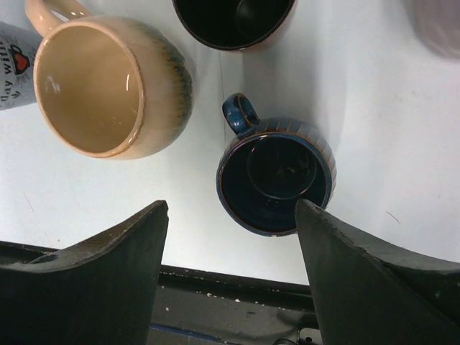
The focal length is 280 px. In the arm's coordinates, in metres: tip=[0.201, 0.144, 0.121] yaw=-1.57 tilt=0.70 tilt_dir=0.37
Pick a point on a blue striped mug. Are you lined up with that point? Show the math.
Blue striped mug: pixel (278, 162)
Spot straight below the gripper: (266, 166)
Offset right in the picture ≈ 0.010 m
Offset up in the picture ≈ 0.004 m
Picture right, in the arm's axes = (cos(yaw), sin(yaw)) = (cos(-1.57), sin(-1.57)) = (0.001, -1.000)
Picture up, in the arm's axes = (-sin(yaw), cos(yaw)) = (1.000, 0.001)
Move = offset right × picture right + offset up × picture up = 0.010 × (0.001, -1.000) + 0.004 × (1.000, 0.001) = (0.004, -0.010) m
Target = tip + move = (0.201, 0.144) + (0.004, -0.010) = (0.205, 0.134) m
Length of the move = √(0.004² + (-0.010)²) = 0.011 m
Lined up (within 0.02 m)? 0.011 < 0.02, so yes
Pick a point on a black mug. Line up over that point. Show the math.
Black mug: pixel (223, 24)
Spot straight below the gripper: (266, 166)
Offset right in the picture ≈ -0.026 m
Offset up in the picture ≈ 0.106 m
Picture right, in the arm's axes = (cos(yaw), sin(yaw)) = (cos(-1.57), sin(-1.57)) = (0.001, -1.000)
Picture up, in the arm's axes = (-sin(yaw), cos(yaw)) = (1.000, 0.001)
Move = offset right × picture right + offset up × picture up = -0.026 × (0.001, -1.000) + 0.106 × (1.000, 0.001) = (0.106, 0.026) m
Target = tip + move = (0.201, 0.144) + (0.106, 0.026) = (0.307, 0.170) m
Length of the move = √(0.106² + 0.026²) = 0.109 m
Lined up before moving (within 0.02 m)? 0.109 ≥ 0.02, so no
